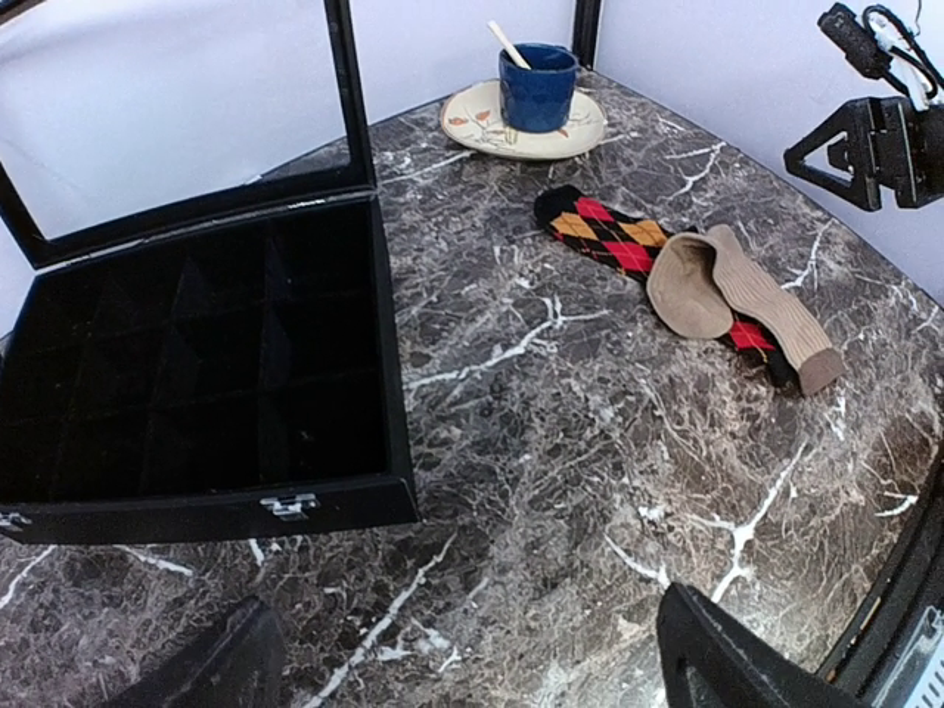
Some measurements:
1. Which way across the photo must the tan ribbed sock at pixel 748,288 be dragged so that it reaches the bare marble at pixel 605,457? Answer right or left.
Left
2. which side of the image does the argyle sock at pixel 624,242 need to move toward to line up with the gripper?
Left
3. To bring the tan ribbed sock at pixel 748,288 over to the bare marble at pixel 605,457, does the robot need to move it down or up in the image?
Down
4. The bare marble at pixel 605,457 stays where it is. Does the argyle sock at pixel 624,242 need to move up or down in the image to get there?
Down
